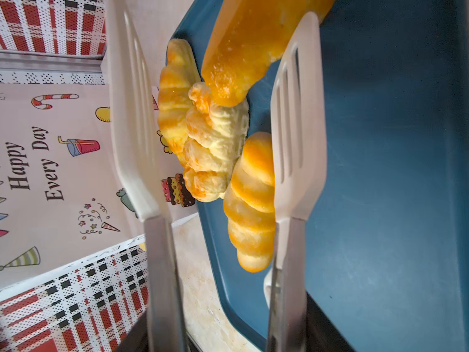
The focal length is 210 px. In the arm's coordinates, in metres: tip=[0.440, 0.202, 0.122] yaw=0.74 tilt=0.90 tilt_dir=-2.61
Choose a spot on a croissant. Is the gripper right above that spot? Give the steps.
Croissant: at (249, 210)
Where the gripper would land: (333, 224)
Error right in the picture ≈ -0.055 m
Error up in the picture ≈ 0.001 m
Picture right, in the arm's axes = (cos(yaw), sin(yaw)) = (cos(0.74), sin(0.74)) = (0.738, 0.674)
Picture up, in the arm's axes = (-sin(yaw), cos(yaw)) = (-0.674, 0.738)
Move = error right · picture right + error up · picture up = -0.055 · (0.738, 0.674) + 0.001 · (-0.674, 0.738) = (-0.041, -0.036) m
New position = tip + move = (0.440, 0.202) + (-0.041, -0.036) = (0.399, 0.166) m
Distance to move = √((-0.041)² + (-0.036)²) = 0.055 m
Lined up (within 0.02 m)? 0.055 ≥ 0.02, so no
